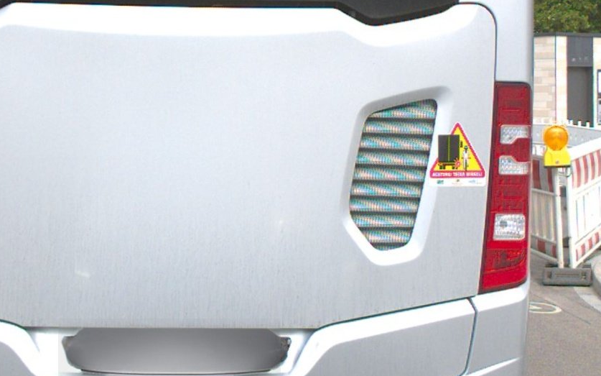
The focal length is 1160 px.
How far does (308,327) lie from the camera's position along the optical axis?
3.82m

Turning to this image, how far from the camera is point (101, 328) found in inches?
150

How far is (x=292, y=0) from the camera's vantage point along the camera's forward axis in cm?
384

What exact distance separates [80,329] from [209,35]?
1.00 meters

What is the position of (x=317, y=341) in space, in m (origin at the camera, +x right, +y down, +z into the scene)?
(0.06, 0.48, 3.91)

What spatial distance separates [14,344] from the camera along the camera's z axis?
3.75m

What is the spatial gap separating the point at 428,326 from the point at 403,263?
211mm

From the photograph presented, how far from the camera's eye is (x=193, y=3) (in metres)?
3.82

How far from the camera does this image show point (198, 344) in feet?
12.5

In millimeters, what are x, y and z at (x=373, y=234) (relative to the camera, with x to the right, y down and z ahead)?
(242, 143, 3879)

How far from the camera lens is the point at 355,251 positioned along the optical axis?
12.6ft

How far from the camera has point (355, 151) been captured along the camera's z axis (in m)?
3.81

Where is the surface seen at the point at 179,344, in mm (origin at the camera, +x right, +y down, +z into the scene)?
(-389, 473, 3740)

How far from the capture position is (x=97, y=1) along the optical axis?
3.86 meters
